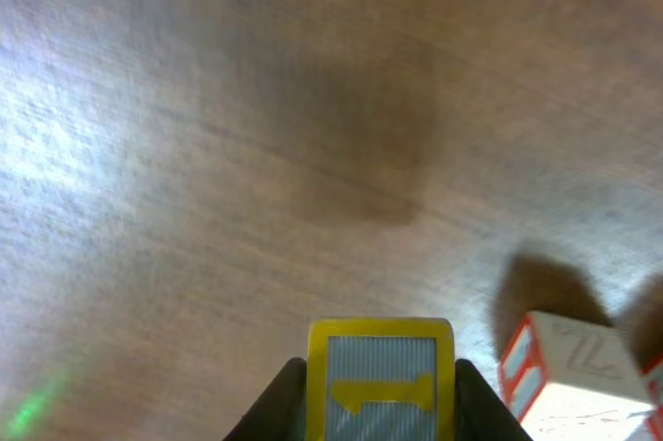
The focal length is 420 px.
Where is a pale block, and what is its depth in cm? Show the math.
Pixel: (575, 392)
Edge pixels: (498, 369), (650, 404)
Span in pixels = sqrt((650 - 498)^2 + (404 - 369)^2) = 156 px
Physical span ≈ 4.5 cm
Depth = focal length * physical span / span in pixels = 420 * 4.5 / 156 = 12.1 cm
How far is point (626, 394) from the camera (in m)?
0.112
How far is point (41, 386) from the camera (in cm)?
19.1
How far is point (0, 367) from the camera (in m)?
0.187
